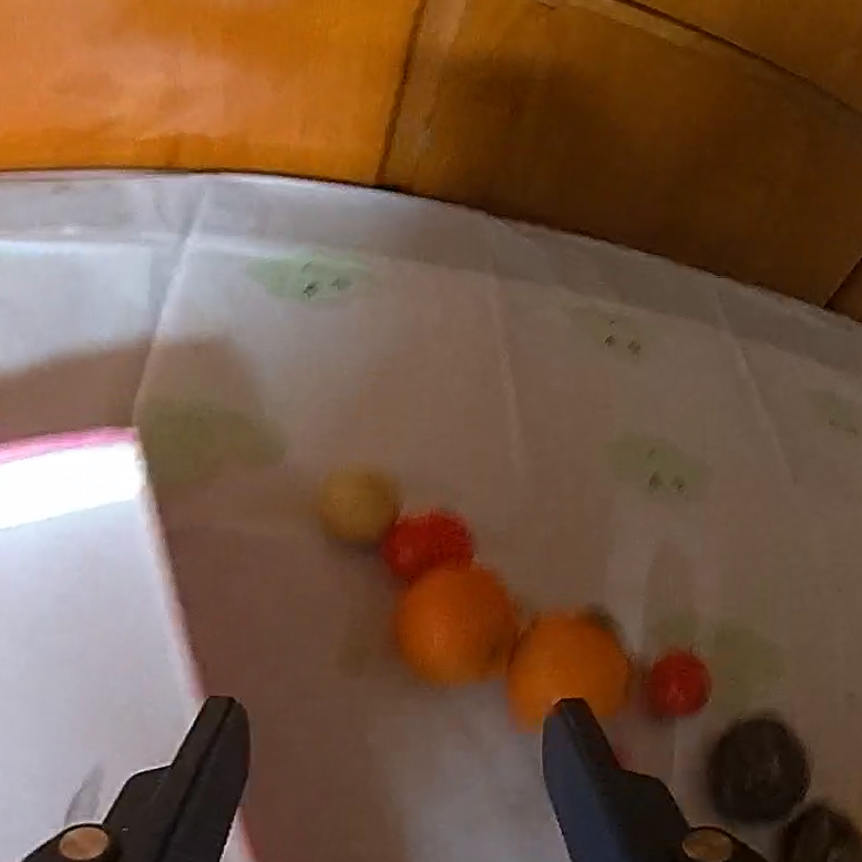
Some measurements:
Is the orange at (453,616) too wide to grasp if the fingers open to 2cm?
Yes.

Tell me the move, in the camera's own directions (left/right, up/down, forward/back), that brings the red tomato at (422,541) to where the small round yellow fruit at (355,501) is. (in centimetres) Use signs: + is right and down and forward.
[-2.3, -1.4, +0.7]

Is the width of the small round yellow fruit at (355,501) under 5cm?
Yes.

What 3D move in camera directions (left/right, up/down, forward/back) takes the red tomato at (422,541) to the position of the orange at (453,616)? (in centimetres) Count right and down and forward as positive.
[+0.8, +2.3, -2.6]

